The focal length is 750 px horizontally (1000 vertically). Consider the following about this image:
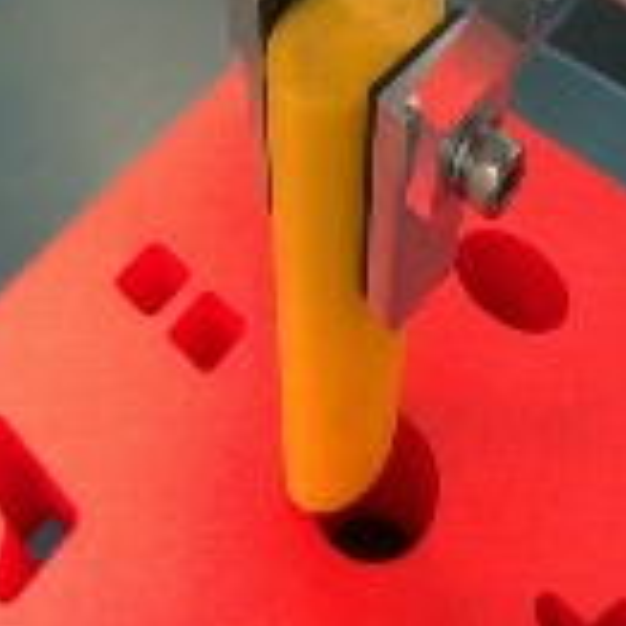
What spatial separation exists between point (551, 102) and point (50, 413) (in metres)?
0.242

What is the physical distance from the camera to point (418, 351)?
0.219m

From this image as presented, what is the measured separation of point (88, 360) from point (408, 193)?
0.444 feet

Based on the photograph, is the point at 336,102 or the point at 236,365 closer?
the point at 336,102

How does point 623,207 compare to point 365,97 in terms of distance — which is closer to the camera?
point 365,97

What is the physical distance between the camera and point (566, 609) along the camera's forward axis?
0.600 ft

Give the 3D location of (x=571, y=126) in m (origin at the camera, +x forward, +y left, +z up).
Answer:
(0.333, -0.114, 0.062)

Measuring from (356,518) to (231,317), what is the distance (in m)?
0.062

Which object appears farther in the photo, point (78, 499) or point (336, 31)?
point (78, 499)

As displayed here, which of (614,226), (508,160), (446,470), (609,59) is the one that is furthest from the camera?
(609,59)

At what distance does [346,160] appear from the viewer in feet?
0.403

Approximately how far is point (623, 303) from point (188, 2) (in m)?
0.253

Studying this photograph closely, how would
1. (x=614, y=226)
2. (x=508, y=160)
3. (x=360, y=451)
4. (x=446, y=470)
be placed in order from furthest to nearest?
(x=614, y=226)
(x=446, y=470)
(x=360, y=451)
(x=508, y=160)

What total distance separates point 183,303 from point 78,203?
116mm

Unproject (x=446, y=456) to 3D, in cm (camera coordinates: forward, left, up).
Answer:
(20.3, -3.7, -3.0)

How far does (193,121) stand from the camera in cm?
27.0

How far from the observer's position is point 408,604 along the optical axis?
184 mm

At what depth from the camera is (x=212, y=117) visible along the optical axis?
0.271 meters

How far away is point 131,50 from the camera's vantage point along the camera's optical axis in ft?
1.215

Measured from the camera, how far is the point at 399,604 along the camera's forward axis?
18.4cm

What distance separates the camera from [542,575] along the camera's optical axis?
186 mm

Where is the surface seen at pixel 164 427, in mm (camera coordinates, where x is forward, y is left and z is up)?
(210, 42, -25)

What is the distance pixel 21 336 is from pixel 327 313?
0.123 m
